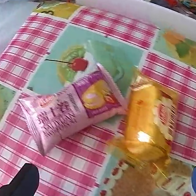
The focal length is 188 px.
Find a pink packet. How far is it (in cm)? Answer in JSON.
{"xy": [72, 110], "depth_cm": 17.4}
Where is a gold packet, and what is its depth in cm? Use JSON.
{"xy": [150, 122], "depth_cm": 16.2}
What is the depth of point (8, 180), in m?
0.167
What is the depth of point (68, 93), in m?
0.177
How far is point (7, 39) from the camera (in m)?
0.244
